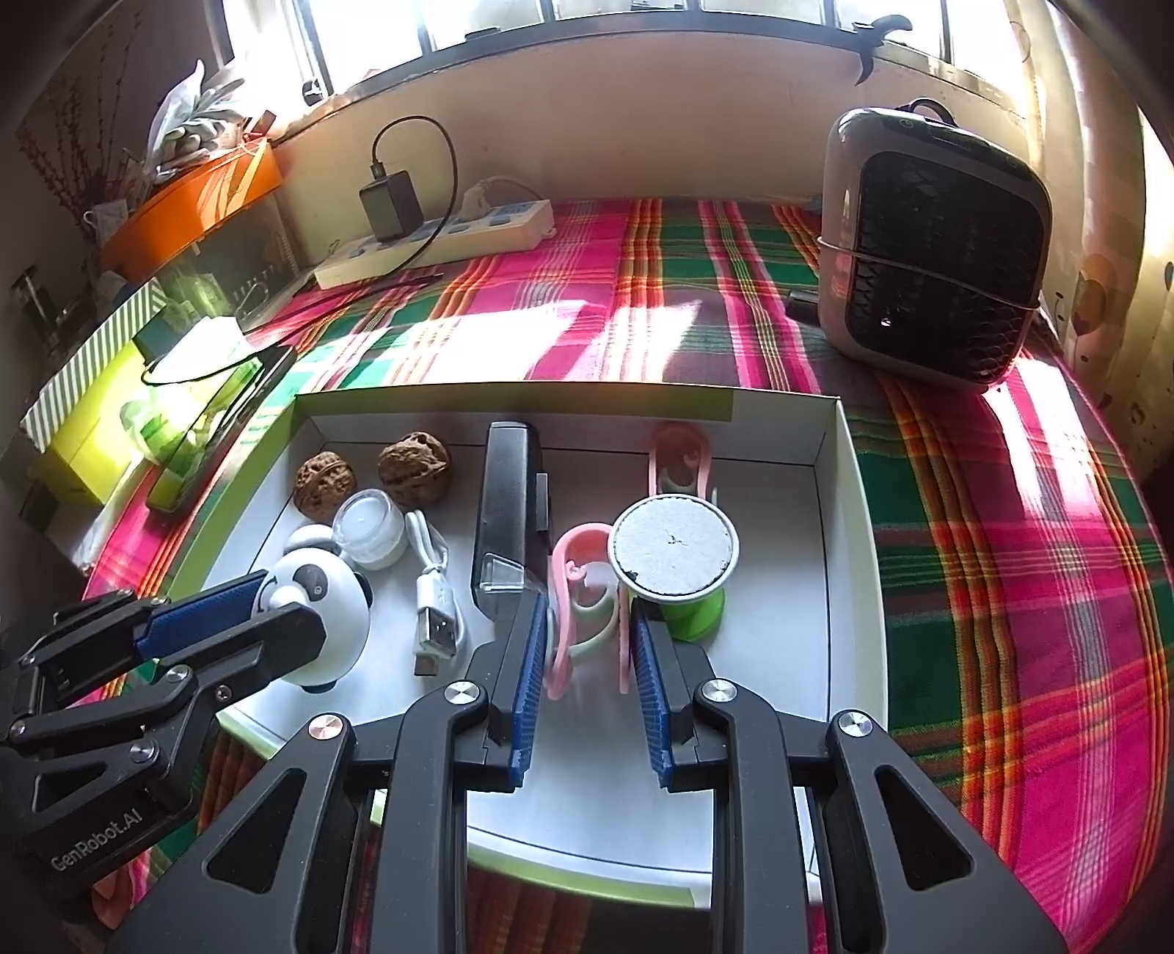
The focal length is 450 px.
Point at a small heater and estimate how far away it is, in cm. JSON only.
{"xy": [931, 316], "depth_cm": 14.9}
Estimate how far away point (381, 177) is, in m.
0.330
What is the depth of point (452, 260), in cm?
35.3
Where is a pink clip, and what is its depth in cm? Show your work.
Position in the image: (679, 461)
Endpoints: (649, 458), (710, 462)
Size in pixels = √((710 - 649)² + (462 - 458)²) = 61 px
Real size ≈ 2.1 cm
Depth = focal length · real size / size in pixels = 450 · 2.1 / 61 = 15.5 cm
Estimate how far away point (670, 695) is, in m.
0.078
